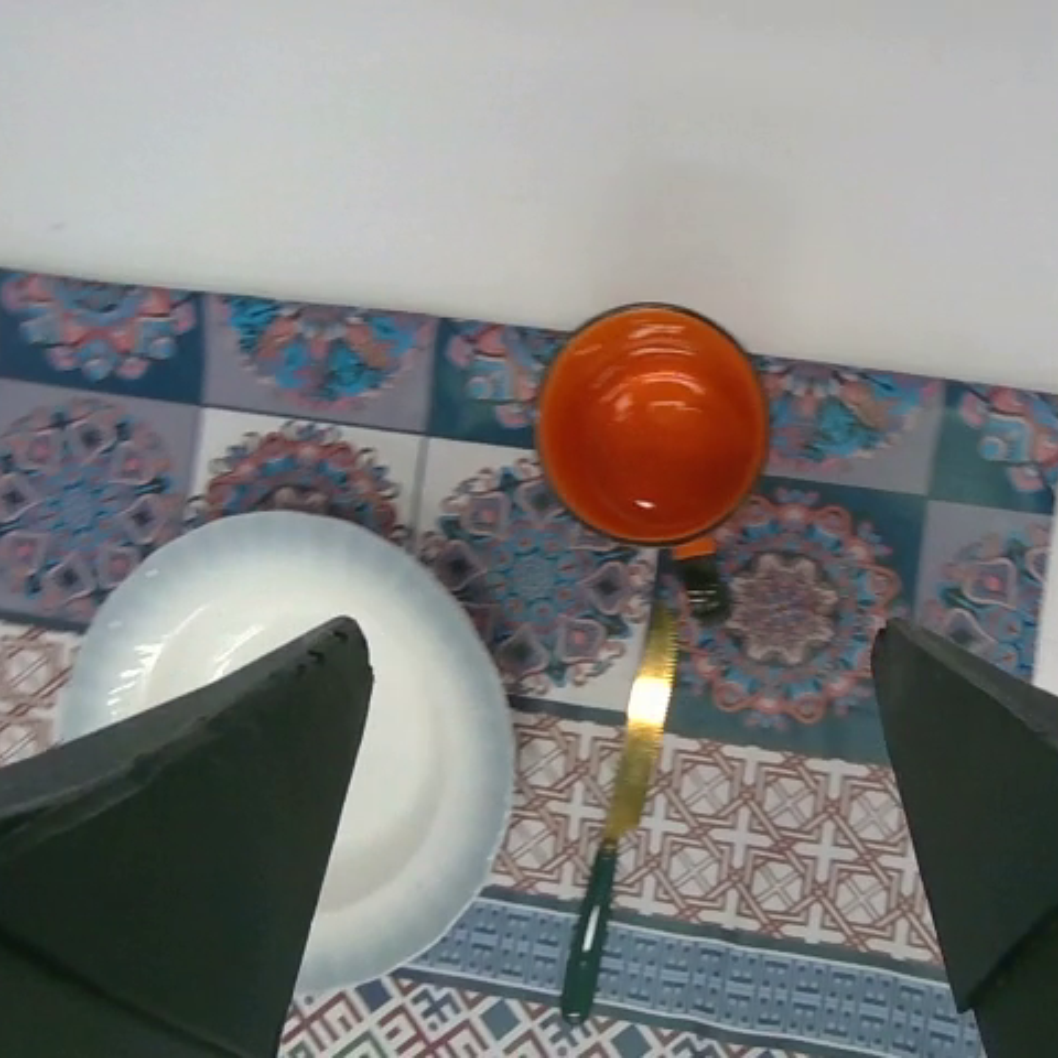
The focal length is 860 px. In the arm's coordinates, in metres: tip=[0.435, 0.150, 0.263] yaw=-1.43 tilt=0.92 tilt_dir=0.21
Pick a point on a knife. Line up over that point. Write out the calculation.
Knife: at (651, 695)
Where the gripper would land: (676, 594)
Error right in the picture ≈ -0.012 m
Error up in the picture ≈ -0.046 m
Picture right, in the arm's axes = (cos(yaw), sin(yaw)) = (cos(-1.43), sin(-1.43)) = (0.140, -0.990)
Picture up, in the arm's axes = (-sin(yaw), cos(yaw)) = (0.990, 0.140)
Move = error right * picture right + error up * picture up = -0.012 * (0.140, -0.990) + (-0.046) * (0.990, 0.140) = (-0.047, 0.005) m
New position = tip + move = (0.435, 0.150) + (-0.047, 0.005) = (0.388, 0.155) m
Distance to move = sqrt((-0.047)^2 + 0.005^2) = 0.047 m
Already lined up (within 0.02 m)? 0.047 >= 0.02, so no
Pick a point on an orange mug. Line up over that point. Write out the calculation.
Orange mug: at (655, 417)
Where the gripper would land: (676, 594)
Error right in the picture ≈ -0.009 m
Error up in the picture ≈ 0.080 m
Picture right, in the arm's axes = (cos(yaw), sin(yaw)) = (cos(-1.43), sin(-1.43)) = (0.140, -0.990)
Picture up, in the arm's axes = (-sin(yaw), cos(yaw)) = (0.990, 0.140)
Move = error right * picture right + error up * picture up = -0.009 * (0.140, -0.990) + 0.080 * (0.990, 0.140) = (0.078, 0.020) m
New position = tip + move = (0.435, 0.150) + (0.078, 0.020) = (0.513, 0.170) m
Distance to move = sqrt(0.078^2 + 0.020^2) = 0.081 m
Already lined up (within 0.02 m)? 0.081 >= 0.02, so no
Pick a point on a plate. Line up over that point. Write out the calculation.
Plate: at (247, 583)
Where the gripper would land: (676, 594)
Error right in the picture ≈ -0.190 m
Error up in the picture ≈ 0.005 m
Picture right, in the arm's axes = (cos(yaw), sin(yaw)) = (cos(-1.43), sin(-1.43)) = (0.140, -0.990)
Picture up, in the arm's axes = (-sin(yaw), cos(yaw)) = (0.990, 0.140)
Move = error right * picture right + error up * picture up = -0.190 * (0.140, -0.990) + 0.005 * (0.990, 0.140) = (-0.022, 0.189) m
New position = tip + move = (0.435, 0.150) + (-0.022, 0.189) = (0.413, 0.339) m
Distance to move = sqrt((-0.022)^2 + 0.189^2) = 0.190 m
Already lined up (within 0.02 m)? 0.190 >= 0.02, so no
